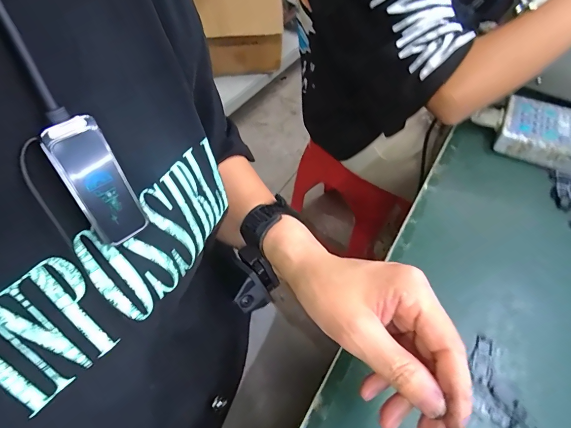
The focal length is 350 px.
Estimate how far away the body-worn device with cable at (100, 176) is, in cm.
17.5
